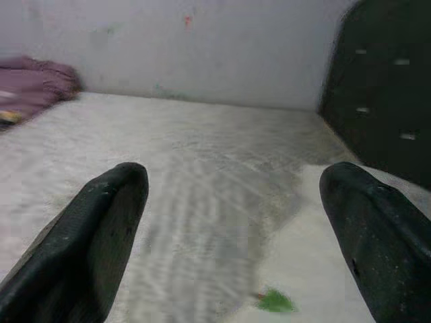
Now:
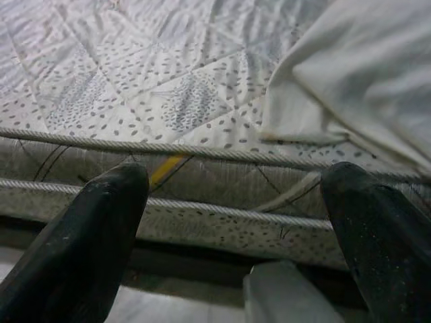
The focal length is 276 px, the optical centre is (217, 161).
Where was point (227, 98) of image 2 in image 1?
out of view
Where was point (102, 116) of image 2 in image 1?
out of view
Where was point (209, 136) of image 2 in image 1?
out of view
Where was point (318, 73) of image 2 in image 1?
out of view
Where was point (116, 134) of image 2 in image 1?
out of view
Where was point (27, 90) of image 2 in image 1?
out of view
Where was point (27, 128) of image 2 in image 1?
out of view
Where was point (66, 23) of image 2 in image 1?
out of view
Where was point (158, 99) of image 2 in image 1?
out of view
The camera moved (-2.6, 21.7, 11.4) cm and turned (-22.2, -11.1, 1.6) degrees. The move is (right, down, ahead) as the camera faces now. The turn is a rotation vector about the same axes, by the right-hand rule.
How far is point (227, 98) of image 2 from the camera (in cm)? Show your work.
Same point in image 1: out of view, so can't triangulate
Estimated depth: about 33.4 cm
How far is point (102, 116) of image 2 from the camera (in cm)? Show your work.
Same point in image 1: out of view, so can't triangulate
Estimated depth: about 33.3 cm
